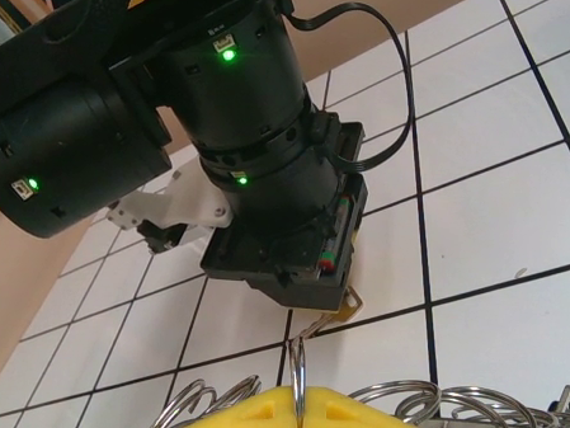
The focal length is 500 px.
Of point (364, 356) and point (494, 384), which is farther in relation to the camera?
point (364, 356)

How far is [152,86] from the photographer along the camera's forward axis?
7.42 inches

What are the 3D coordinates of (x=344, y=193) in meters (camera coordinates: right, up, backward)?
(0.031, 0.010, -0.257)

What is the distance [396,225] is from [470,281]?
8.0 cm

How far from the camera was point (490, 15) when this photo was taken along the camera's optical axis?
1.589ft

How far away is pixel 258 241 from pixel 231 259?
0.016 metres

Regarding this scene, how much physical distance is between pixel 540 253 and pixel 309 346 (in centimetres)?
14.7

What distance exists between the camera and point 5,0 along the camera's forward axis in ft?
2.356

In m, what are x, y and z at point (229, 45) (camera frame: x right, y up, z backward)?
(-0.019, 0.058, -0.174)

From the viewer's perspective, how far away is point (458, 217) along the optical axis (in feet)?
1.055

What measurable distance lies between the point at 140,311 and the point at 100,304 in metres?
0.084

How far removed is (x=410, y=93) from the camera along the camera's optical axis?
45.6cm

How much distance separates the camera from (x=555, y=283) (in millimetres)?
250

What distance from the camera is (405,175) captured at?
1.260 ft

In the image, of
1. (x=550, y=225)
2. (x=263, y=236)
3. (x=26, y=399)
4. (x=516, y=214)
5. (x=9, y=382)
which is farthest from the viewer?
(x=9, y=382)

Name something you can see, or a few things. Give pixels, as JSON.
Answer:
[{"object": "keyring", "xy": [467, 410]}]

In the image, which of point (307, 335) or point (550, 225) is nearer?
point (550, 225)

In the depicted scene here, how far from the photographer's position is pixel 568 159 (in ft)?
0.993
